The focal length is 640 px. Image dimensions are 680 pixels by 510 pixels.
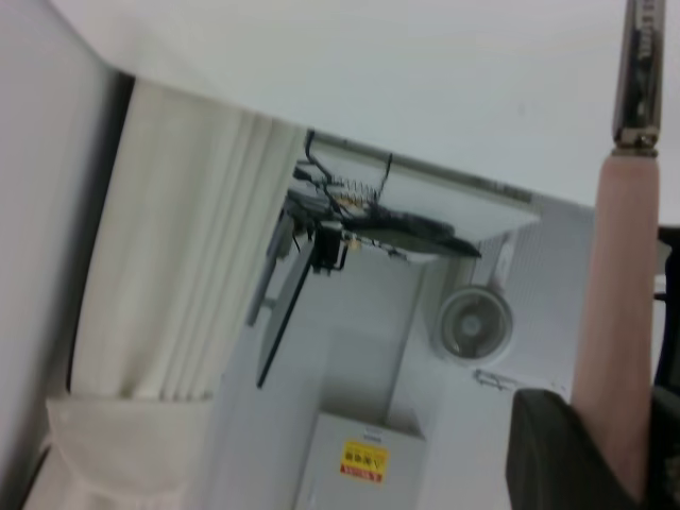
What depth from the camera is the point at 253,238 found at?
92.2 centimetres

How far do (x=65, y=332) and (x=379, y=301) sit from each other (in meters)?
1.470

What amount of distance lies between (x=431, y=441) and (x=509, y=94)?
1831mm

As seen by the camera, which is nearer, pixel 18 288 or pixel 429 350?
pixel 18 288

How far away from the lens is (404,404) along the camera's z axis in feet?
7.011

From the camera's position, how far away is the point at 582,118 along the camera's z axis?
45.5 cm

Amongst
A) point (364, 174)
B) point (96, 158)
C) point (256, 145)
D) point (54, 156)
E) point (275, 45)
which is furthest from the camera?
point (364, 174)

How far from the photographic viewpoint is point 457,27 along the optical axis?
1.242ft

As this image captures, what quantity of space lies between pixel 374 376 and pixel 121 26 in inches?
69.45

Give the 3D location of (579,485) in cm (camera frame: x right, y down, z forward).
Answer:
(3.3, 3.1, 8.9)

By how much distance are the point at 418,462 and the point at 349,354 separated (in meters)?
0.413

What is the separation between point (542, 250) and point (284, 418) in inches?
39.81

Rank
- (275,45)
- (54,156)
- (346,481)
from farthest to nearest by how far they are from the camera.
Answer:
(346,481) → (54,156) → (275,45)

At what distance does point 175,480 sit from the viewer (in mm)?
861

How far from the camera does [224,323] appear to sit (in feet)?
3.005

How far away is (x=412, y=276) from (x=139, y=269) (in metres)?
1.497

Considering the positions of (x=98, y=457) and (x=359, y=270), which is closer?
(x=98, y=457)

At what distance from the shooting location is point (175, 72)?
0.622 meters

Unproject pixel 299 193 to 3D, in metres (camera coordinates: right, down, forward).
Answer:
(-0.080, -0.149, 1.433)

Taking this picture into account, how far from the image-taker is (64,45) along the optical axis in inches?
23.57

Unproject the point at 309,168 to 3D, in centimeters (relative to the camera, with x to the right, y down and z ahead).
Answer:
(-4.6, -17.0, 118.9)

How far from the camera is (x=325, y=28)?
429 mm

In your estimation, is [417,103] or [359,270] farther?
[359,270]
